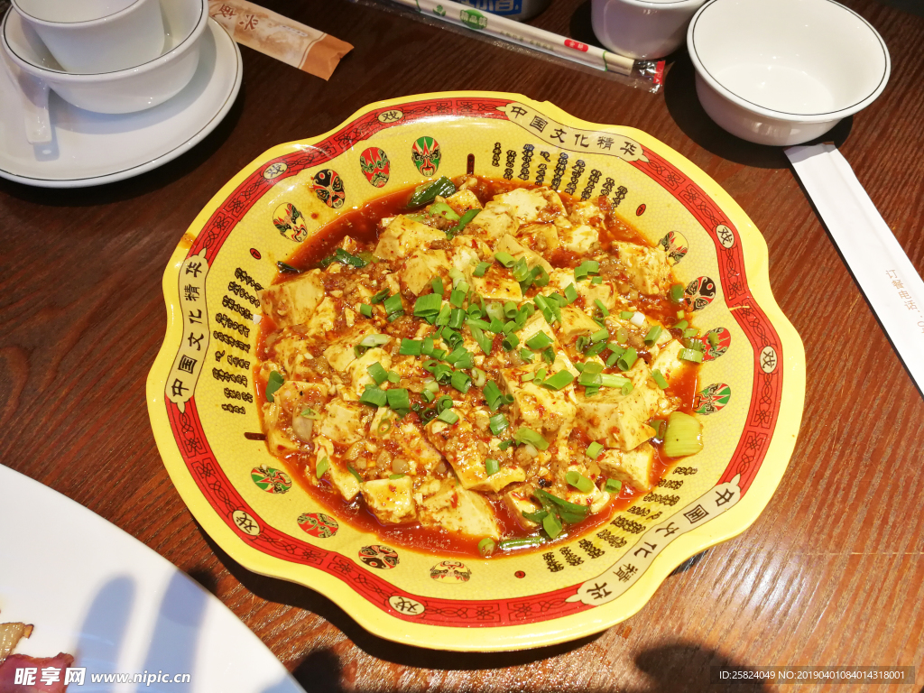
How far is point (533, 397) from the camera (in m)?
0.31
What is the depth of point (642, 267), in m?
0.33
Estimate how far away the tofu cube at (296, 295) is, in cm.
33.5
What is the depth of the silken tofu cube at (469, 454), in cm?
29.1
